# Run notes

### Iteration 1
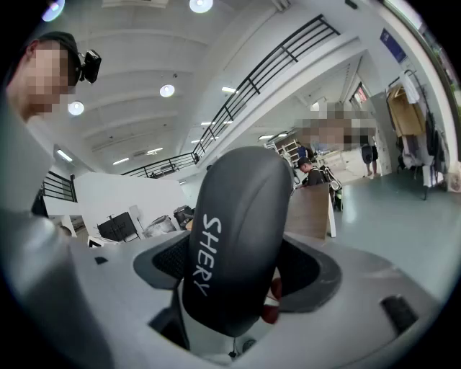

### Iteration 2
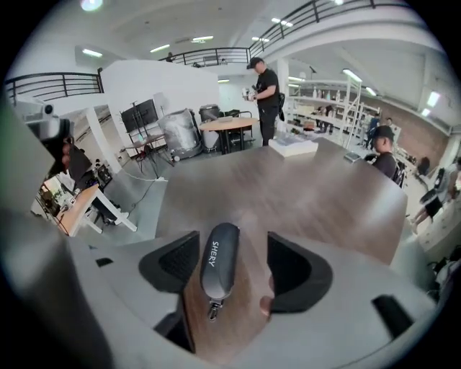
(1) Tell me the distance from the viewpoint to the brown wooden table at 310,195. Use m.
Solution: 0.3 meters
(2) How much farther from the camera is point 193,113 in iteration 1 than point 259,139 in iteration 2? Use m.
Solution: 2.1 meters
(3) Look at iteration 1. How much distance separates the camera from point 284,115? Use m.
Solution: 3.4 meters
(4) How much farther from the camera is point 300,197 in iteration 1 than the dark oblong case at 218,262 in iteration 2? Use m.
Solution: 0.8 meters
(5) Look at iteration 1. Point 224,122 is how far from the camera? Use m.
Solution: 3.9 meters
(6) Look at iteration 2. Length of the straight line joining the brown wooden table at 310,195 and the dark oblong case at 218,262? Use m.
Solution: 0.4 meters
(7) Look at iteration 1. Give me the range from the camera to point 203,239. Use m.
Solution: 0.1 meters
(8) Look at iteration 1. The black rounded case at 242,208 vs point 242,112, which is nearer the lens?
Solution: The black rounded case at 242,208
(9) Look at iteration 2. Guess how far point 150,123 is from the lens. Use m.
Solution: 2.8 meters
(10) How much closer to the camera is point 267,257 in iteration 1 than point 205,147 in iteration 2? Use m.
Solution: 2.5 meters
